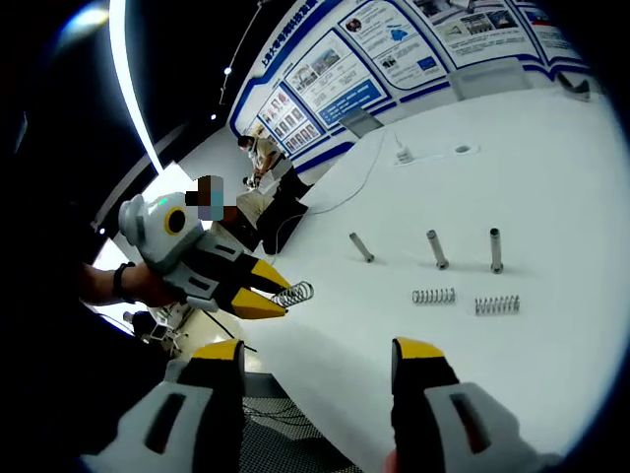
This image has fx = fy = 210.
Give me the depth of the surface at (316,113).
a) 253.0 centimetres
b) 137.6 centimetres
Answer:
a
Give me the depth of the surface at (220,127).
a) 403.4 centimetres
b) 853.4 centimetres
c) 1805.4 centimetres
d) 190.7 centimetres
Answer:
a
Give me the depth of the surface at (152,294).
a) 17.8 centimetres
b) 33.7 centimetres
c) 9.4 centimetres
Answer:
a
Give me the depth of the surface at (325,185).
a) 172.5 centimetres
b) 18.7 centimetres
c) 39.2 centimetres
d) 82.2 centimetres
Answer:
d
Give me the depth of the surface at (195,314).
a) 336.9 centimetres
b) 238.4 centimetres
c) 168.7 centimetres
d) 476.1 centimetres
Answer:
a
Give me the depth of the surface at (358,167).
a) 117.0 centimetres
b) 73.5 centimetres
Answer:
b
